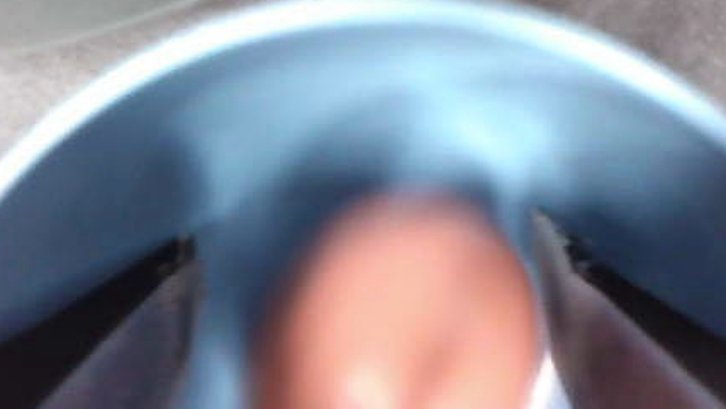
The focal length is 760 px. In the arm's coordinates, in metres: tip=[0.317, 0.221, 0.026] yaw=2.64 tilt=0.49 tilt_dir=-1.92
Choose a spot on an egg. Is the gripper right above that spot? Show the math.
Egg: at (387, 355)
Where the gripper would land: (374, 255)
Gap right in the picture ≈ 0.003 m
Gap up in the picture ≈ -0.012 m
Picture right, in the arm's axes = (cos(yaw), sin(yaw)) = (cos(2.64), sin(2.64)) = (-0.877, 0.481)
Picture up, in the arm's axes = (-sin(yaw), cos(yaw)) = (-0.481, -0.877)
Move = gap right · picture right + gap up · picture up = 0.003 · (-0.877, 0.481) + (-0.012) · (-0.481, -0.877) = (0.003, 0.012) m
Goal = tip + move = (0.317, 0.221) + (0.003, 0.012) = (0.320, 0.233) m
Length of the move = √(0.003² + 0.012²) = 0.012 m
Lined up (within 0.02 m)? 0.012 < 0.02, so yes
